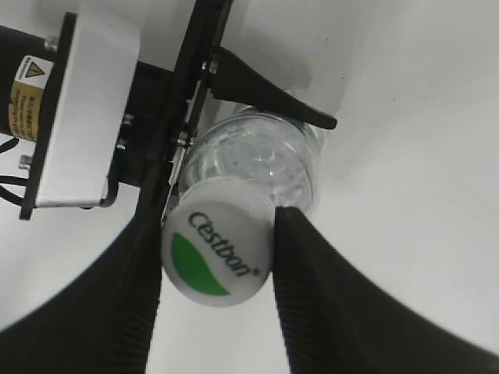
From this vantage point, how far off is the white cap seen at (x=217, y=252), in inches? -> 5
